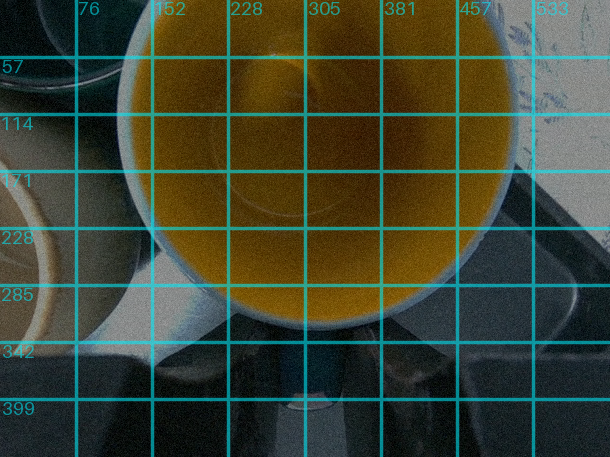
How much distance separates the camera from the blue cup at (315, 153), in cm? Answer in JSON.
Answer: {"value_cm": 15.0}
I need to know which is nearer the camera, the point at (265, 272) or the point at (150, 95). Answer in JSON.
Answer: {"value": "point at (150, 95)"}
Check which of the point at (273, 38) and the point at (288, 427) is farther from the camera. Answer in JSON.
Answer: {"value": "point at (288, 427)"}
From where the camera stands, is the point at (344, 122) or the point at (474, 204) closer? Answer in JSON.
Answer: {"value": "point at (474, 204)"}
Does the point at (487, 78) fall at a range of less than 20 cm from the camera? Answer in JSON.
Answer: {"value": true}
